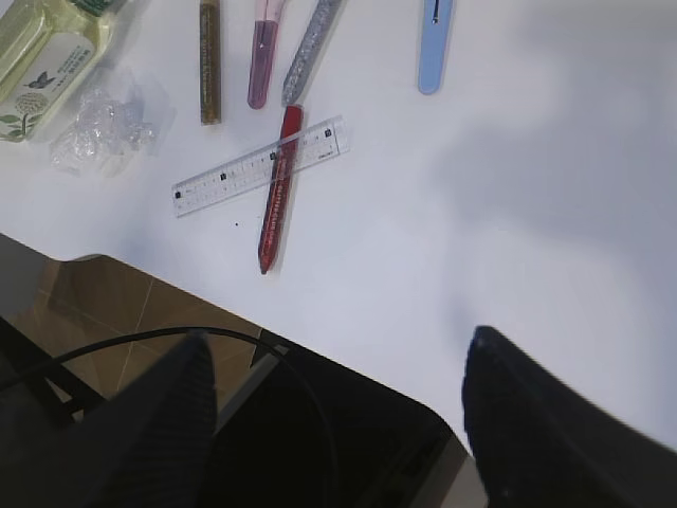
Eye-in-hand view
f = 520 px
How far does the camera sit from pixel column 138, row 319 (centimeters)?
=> 139.5 cm.
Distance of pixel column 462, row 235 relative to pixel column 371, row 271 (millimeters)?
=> 69 mm.
